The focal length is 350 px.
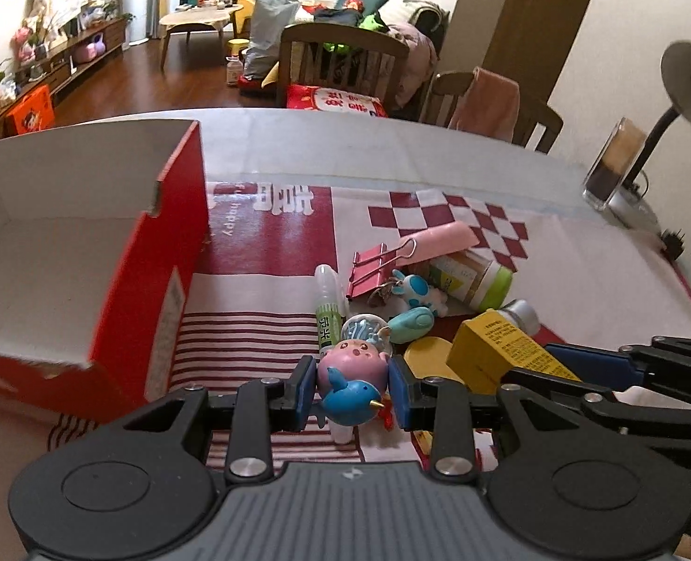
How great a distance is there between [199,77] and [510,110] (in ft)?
8.299

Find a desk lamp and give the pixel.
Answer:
[683, 95]

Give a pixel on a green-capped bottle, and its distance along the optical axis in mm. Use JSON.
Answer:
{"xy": [477, 280], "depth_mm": 271}

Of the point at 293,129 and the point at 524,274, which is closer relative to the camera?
the point at 524,274

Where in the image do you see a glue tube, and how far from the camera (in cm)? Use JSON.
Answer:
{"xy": [330, 305], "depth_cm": 27.1}

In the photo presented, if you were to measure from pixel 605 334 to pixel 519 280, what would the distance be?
13.0cm

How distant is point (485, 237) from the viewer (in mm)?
360

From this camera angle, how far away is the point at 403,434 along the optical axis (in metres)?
0.221

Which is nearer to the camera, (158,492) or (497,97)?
(158,492)

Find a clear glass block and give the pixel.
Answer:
[613,165]

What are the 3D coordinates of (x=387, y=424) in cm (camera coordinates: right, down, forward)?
(2.8, 9.7, 22.1)

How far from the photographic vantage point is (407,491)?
0.052 meters

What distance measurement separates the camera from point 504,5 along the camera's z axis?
4.652ft

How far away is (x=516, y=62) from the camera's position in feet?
5.715

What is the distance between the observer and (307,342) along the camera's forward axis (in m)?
0.258

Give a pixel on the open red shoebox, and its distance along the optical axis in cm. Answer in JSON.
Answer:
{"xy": [121, 268], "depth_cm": 14.2}

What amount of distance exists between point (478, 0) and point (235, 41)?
2.258 metres

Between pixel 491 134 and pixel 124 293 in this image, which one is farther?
pixel 491 134

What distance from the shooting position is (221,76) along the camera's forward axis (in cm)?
240.4

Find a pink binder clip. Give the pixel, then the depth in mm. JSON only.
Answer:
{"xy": [379, 268], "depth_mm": 282}

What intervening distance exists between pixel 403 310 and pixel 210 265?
169mm

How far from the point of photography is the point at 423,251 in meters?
0.283

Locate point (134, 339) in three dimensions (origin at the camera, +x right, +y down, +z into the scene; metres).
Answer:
(-0.110, 0.030, 0.157)
